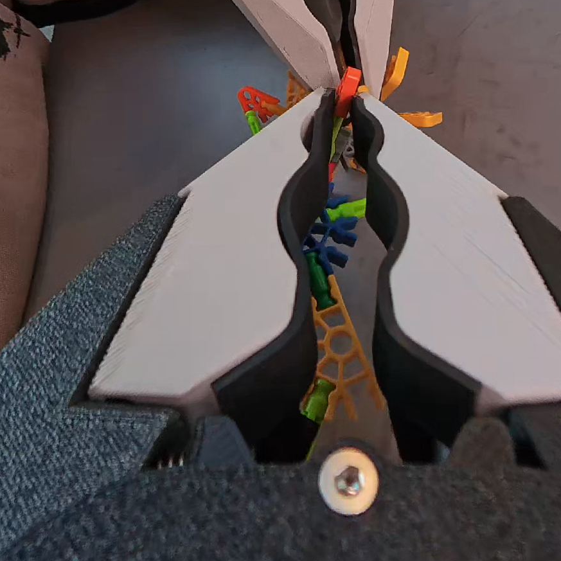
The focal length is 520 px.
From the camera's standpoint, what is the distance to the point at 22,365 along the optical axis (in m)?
0.077

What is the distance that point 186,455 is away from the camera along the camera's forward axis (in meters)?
0.068

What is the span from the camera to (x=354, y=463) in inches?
2.35

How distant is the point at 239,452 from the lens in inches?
2.56

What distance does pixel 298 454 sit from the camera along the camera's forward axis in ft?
0.642

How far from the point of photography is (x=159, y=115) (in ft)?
0.932

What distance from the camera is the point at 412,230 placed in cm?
8.7
